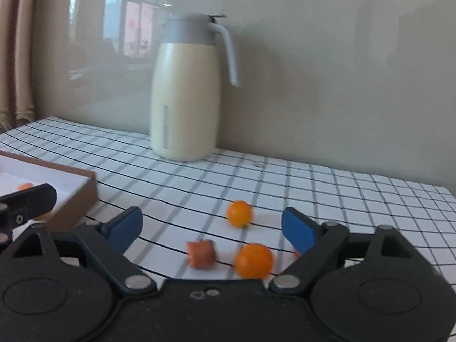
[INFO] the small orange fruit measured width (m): 0.033
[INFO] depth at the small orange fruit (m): 0.300
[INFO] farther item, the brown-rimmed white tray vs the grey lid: grey lid
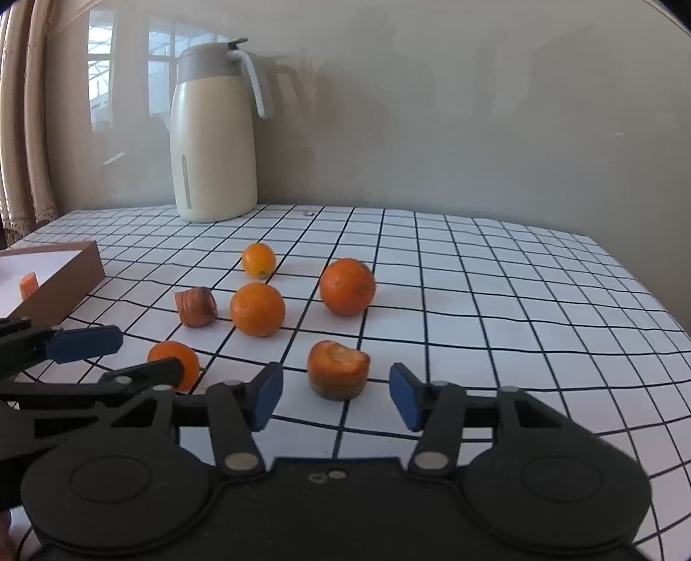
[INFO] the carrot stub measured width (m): 0.035
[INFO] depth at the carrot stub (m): 0.170
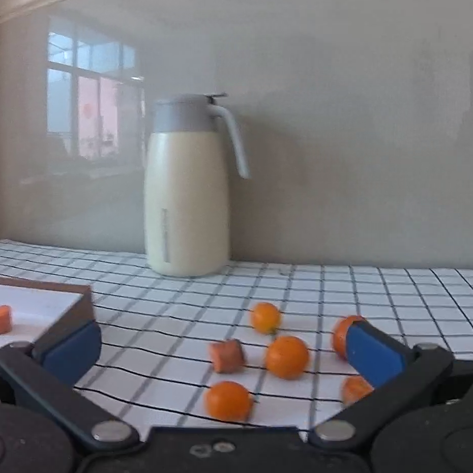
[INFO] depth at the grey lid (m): 0.530
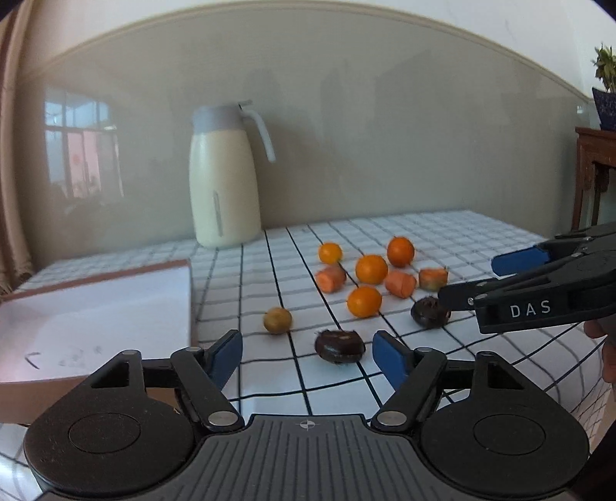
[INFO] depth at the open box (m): 0.279
